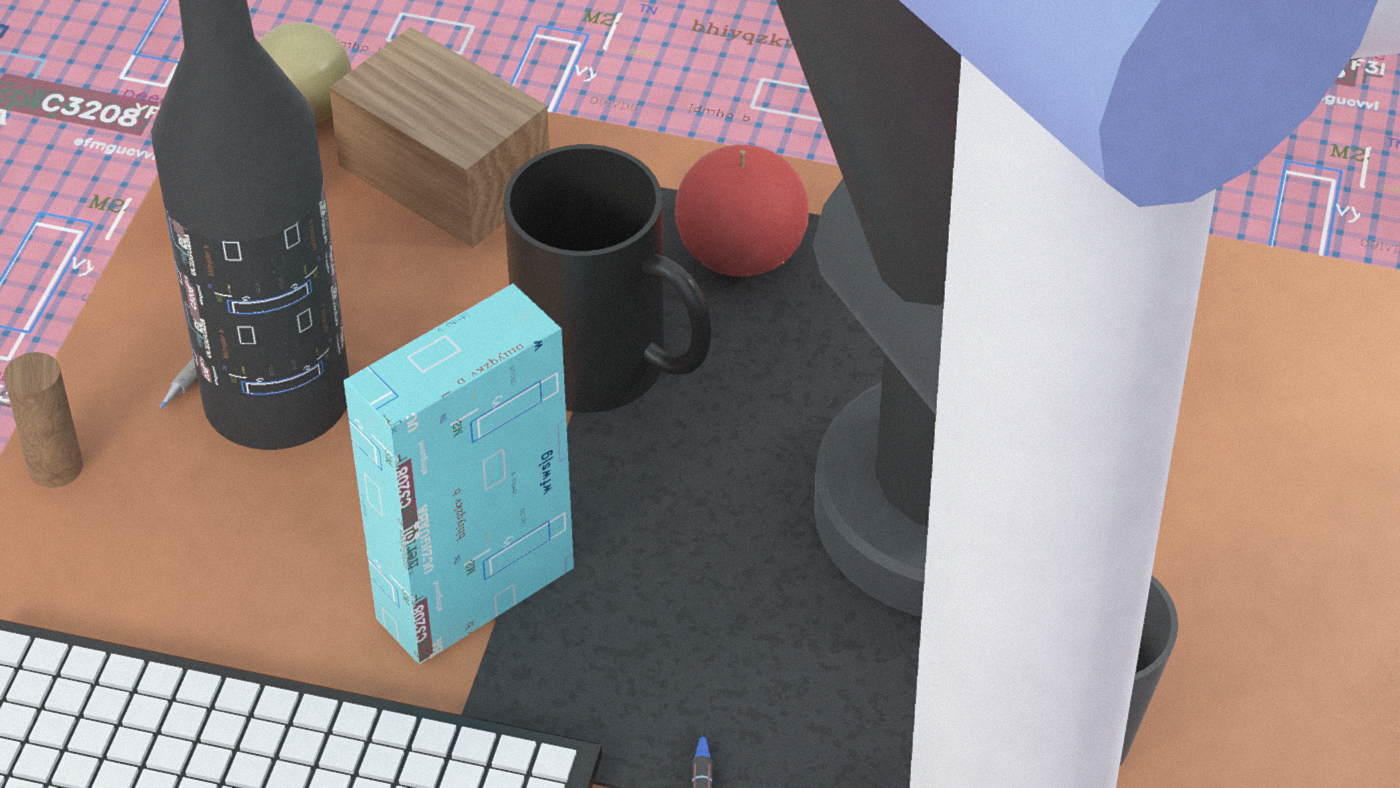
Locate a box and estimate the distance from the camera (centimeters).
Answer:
[463,471], 130.7 centimeters

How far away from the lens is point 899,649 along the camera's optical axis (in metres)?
1.387

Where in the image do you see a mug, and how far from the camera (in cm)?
[603,283], 141.6 cm

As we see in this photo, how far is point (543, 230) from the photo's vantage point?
148.1cm

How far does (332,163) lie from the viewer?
5.281ft

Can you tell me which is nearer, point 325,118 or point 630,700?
point 630,700

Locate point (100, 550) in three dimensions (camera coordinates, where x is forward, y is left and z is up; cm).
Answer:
(143.0, 29.4, -7.7)

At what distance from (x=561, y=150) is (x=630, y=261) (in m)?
0.075

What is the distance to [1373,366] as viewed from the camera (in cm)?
151.0

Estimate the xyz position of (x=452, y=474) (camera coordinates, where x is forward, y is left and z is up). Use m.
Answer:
(1.303, 0.110, -0.036)

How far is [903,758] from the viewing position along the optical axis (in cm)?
134.6

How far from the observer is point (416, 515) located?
130.3 centimetres

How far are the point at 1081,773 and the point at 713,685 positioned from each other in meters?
0.372

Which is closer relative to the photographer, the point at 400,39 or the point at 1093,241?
the point at 1093,241

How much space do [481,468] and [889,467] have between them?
20.1 cm

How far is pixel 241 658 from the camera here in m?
1.386

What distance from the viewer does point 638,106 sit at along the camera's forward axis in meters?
2.694

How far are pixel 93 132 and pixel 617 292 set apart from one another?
1.361 meters

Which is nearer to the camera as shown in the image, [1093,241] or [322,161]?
[1093,241]
